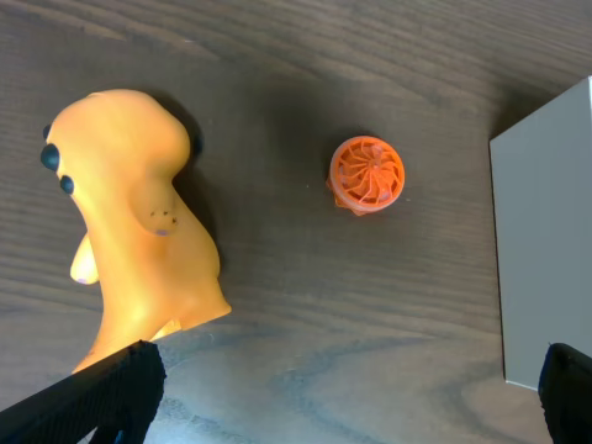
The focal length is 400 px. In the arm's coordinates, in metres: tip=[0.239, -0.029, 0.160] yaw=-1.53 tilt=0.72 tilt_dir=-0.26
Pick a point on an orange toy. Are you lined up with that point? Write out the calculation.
Orange toy: at (365, 180)
Spot straight below the gripper: (274, 333)
Error right in the image ≈ 0.051 m
Error up in the image ≈ 0.099 m
Image right, in the arm's axes = (cos(yaw), sin(yaw)) = (cos(-1.53), sin(-1.53)) = (0.041, -0.999)
Image up, in the arm's axes = (-sin(yaw), cos(yaw)) = (0.999, 0.041)
Move = error right × image right + error up × image up = 0.051 × (0.041, -0.999) + 0.099 × (0.999, 0.041) = (0.101, -0.047) m
Target = tip + move = (0.239, -0.029) + (0.101, -0.047) = (0.340, -0.076) m
Distance to move = √(0.101² + (-0.047)²) = 0.111 m
Lined up (within 0.02 m)? 0.111 ≥ 0.02, so no
